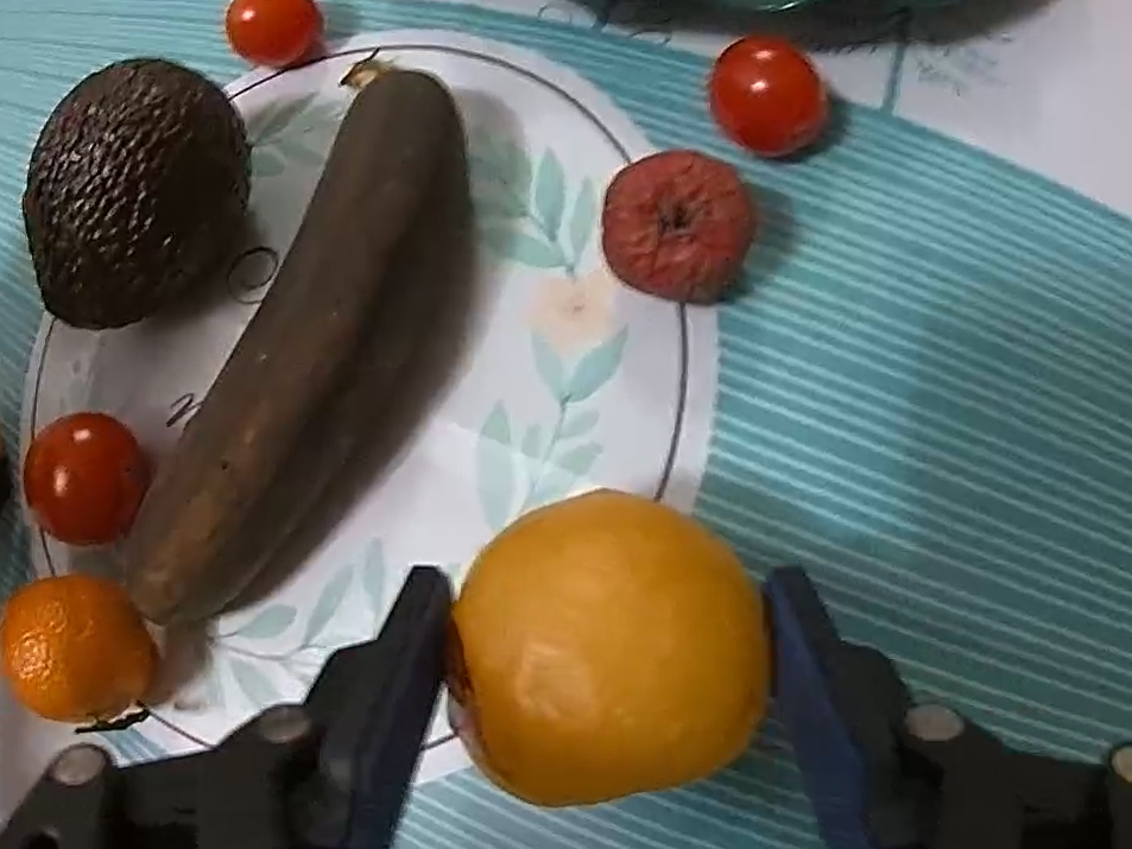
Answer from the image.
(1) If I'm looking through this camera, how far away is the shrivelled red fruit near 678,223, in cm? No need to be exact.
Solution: Approx. 13 cm
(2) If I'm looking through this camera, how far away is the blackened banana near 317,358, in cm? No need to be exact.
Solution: Approx. 13 cm
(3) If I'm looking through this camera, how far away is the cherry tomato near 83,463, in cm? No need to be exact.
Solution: Approx. 14 cm
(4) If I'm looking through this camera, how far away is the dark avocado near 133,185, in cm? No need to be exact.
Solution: Approx. 13 cm
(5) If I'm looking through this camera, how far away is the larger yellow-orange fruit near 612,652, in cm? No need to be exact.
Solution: Approx. 9 cm
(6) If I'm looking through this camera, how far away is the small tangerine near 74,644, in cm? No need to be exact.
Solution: Approx. 12 cm
